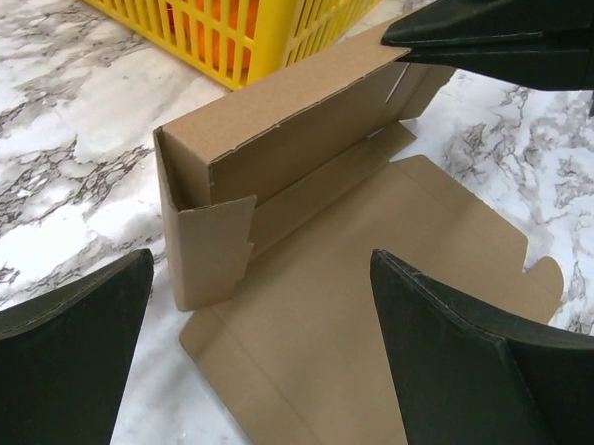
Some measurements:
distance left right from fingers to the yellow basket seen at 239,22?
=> Left: 19 mm.
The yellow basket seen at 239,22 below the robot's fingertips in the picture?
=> No.
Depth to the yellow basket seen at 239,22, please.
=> 265 mm.
